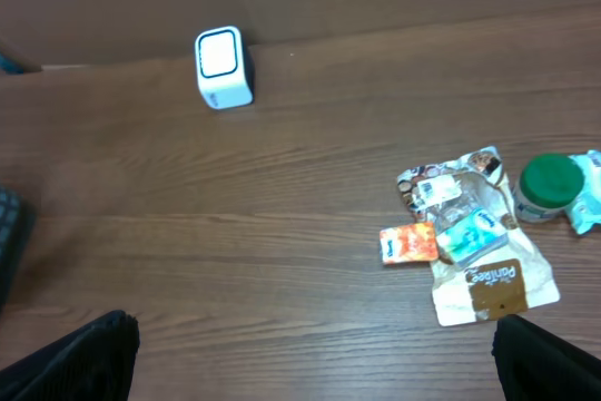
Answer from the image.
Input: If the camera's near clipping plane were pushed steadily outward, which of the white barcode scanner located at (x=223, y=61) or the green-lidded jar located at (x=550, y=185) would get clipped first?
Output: the green-lidded jar
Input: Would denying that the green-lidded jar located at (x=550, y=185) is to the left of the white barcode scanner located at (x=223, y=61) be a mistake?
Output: no
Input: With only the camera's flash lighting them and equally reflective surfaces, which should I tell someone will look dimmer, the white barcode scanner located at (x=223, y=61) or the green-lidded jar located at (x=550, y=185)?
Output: the white barcode scanner
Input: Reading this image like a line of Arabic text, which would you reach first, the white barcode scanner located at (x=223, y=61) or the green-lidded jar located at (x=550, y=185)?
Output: the green-lidded jar
